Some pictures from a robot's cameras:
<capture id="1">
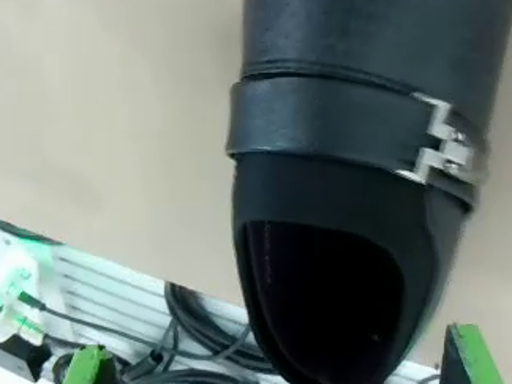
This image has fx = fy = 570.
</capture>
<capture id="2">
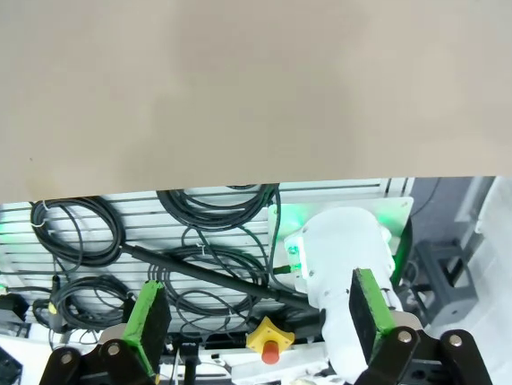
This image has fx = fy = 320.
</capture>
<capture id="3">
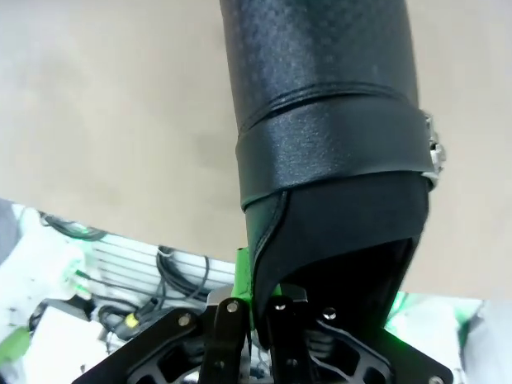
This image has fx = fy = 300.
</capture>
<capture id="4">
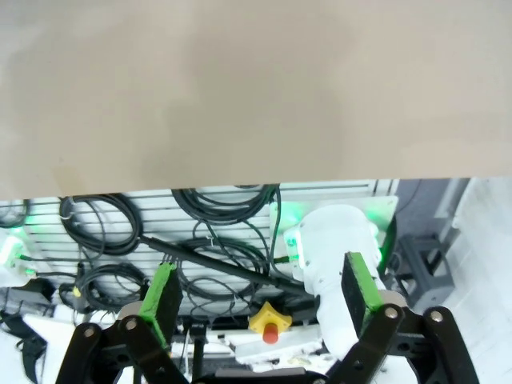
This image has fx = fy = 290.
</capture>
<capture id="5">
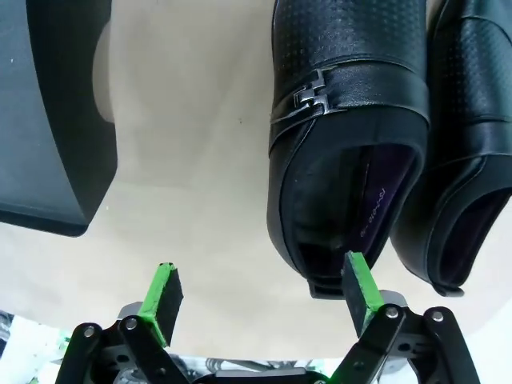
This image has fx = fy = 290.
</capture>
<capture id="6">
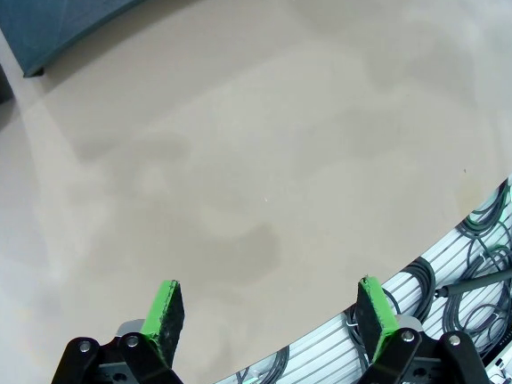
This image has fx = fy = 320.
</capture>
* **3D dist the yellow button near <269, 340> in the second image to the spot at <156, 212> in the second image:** 36.6 centimetres.
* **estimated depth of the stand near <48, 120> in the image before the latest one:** 11.6 centimetres.
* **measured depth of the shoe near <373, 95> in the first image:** 15.1 centimetres.
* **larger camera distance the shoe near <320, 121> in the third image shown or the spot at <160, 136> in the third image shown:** The spot at <160, 136> in the third image shown.
